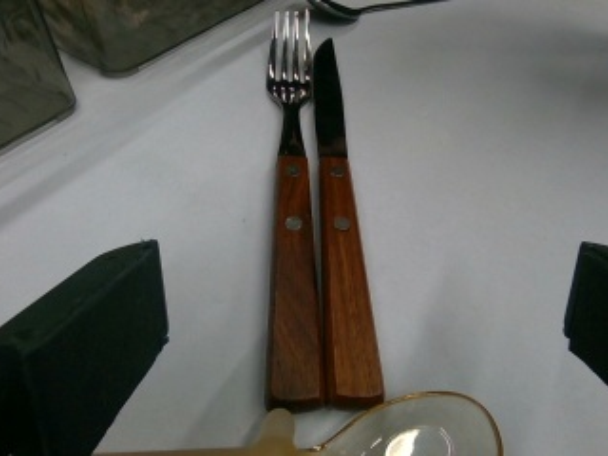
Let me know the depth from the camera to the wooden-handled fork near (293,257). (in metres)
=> 0.138
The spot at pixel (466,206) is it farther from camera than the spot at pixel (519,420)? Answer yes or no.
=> Yes.
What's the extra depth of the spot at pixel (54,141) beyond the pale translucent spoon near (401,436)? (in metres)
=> 0.069
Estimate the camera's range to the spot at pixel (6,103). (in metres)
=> 0.162
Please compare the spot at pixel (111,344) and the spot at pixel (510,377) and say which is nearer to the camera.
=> spot at pixel (111,344)
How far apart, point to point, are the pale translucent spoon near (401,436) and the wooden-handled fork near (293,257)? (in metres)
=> 0.062
